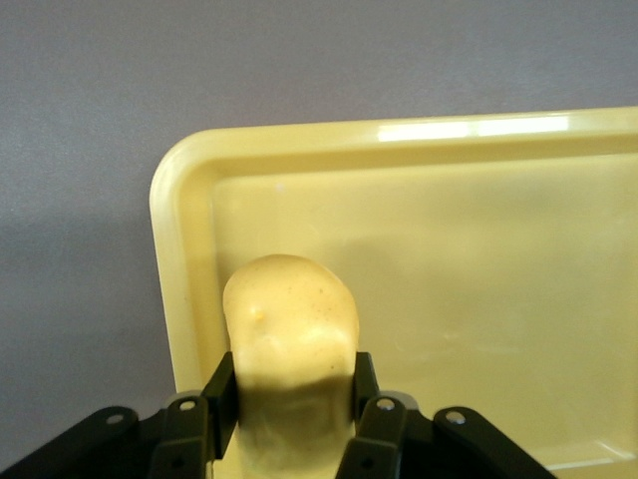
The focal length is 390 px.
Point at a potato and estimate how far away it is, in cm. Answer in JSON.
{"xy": [289, 309], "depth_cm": 13.9}
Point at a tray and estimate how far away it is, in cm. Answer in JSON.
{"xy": [479, 235], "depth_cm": 24.1}
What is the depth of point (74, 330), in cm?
23.7
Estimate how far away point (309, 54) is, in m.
0.218
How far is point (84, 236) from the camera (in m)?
0.229
